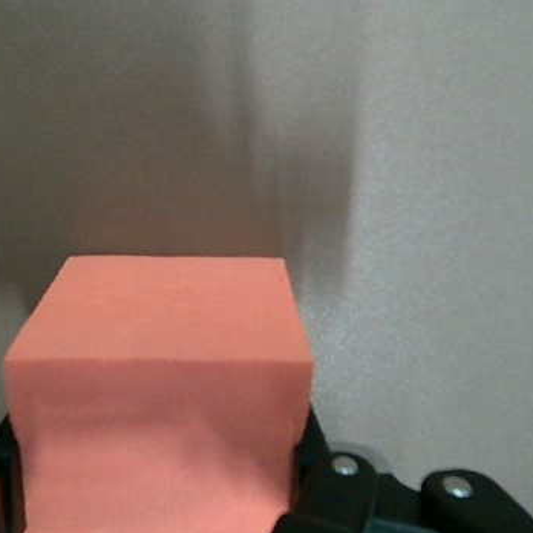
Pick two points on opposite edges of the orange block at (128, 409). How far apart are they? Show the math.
True span ≈ 5.9 cm
Opposite edges: (9, 409), (308, 409)
Span in the image = 308 − 9 = 299 px
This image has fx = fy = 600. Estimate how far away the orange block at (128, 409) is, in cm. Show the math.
Distance from the camera = focal length × true span / span in the image = 600 × 5.9 / 299 = 11.8 cm
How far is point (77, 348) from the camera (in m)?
0.12
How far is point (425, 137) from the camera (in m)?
0.16
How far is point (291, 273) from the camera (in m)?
0.17
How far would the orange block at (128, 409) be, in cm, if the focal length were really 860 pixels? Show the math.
Distance from the camera = focal length × true span / span in the image = 860 × 5.9 / 299 = 17.0 cm
